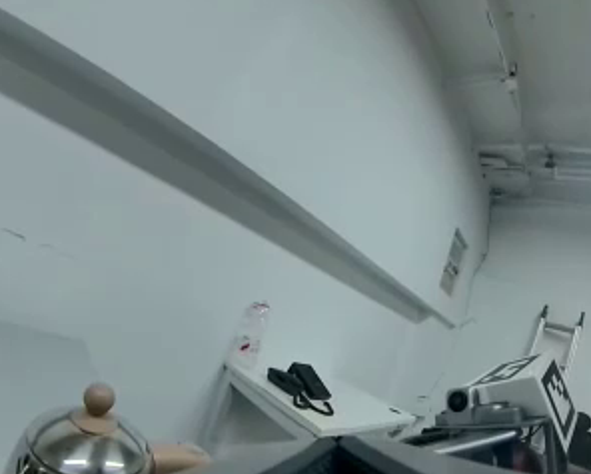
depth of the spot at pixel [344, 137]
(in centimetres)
138.1cm.
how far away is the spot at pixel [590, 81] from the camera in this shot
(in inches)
59.3in.
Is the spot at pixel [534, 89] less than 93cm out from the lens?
No.
